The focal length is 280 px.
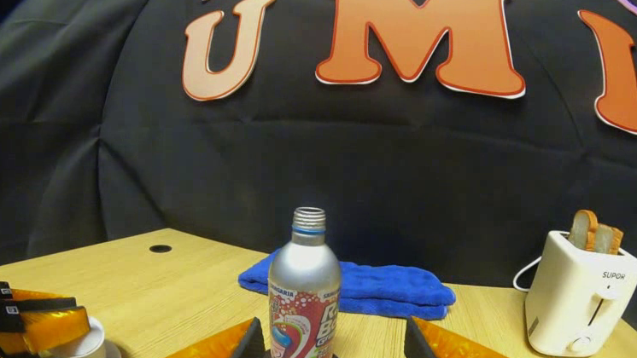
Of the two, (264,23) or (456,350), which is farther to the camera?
(264,23)

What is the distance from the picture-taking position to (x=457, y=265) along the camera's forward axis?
448 mm

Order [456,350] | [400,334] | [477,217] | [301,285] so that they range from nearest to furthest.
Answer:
[456,350] → [301,285] → [400,334] → [477,217]

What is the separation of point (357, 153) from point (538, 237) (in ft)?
1.281

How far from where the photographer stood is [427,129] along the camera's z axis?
16.88 inches

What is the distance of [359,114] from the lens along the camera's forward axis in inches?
18.37

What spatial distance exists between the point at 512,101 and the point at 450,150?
15.7 centimetres

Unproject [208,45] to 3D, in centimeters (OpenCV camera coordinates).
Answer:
(-27.5, -38.8, 57.4)

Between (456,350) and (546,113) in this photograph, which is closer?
(456,350)

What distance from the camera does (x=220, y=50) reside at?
564mm

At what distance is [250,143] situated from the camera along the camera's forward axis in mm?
548

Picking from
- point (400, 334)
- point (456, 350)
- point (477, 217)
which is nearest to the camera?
point (456, 350)

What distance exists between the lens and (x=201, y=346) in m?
0.095

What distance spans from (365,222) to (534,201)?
1.057 feet

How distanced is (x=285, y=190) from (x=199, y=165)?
233 millimetres

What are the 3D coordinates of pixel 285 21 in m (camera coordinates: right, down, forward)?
(-0.073, -0.385, 0.494)

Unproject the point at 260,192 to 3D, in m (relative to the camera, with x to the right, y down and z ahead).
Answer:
(-0.122, 0.030, 0.561)

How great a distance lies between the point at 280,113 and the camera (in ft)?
1.705

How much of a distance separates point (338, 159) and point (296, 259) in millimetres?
324

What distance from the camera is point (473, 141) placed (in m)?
0.402

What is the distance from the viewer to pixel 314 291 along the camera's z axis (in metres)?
0.188

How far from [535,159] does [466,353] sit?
432 mm
